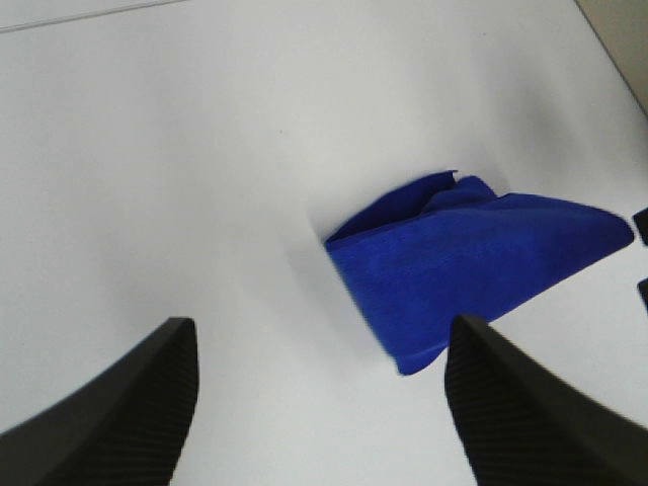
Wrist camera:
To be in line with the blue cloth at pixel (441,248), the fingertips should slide 9 cm right.
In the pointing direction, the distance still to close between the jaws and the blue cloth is 24 cm.
